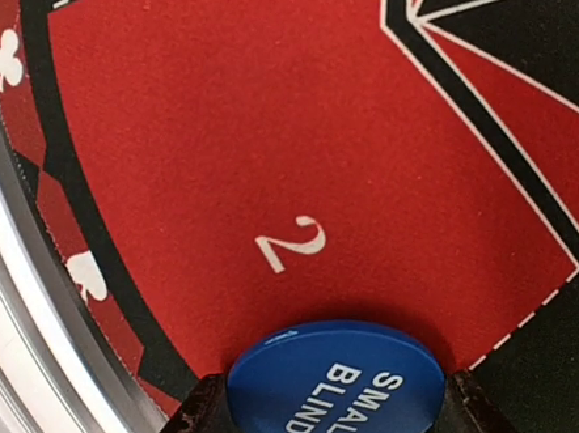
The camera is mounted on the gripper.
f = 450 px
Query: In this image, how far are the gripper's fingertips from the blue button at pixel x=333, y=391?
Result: 0.007 metres
